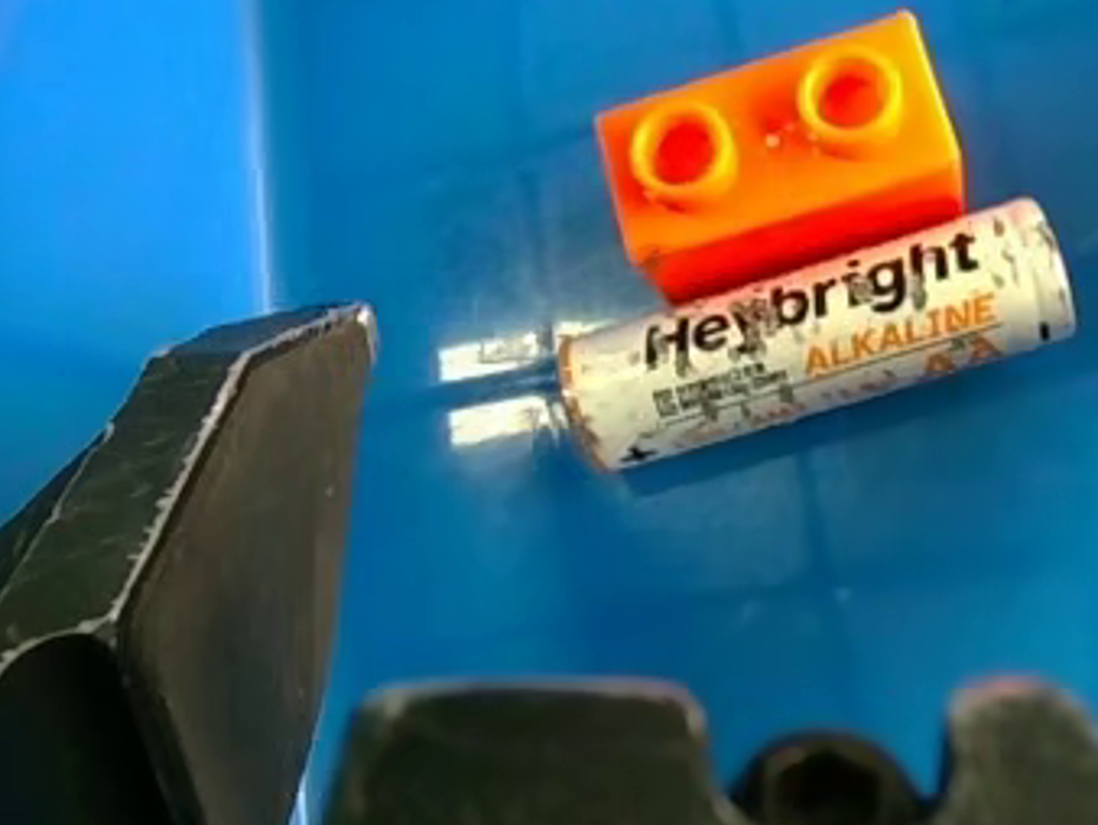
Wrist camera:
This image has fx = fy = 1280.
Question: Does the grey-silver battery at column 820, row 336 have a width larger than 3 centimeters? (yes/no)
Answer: no

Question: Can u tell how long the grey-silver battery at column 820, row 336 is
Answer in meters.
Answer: 0.046

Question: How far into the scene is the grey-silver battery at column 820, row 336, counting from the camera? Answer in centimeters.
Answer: 11.6

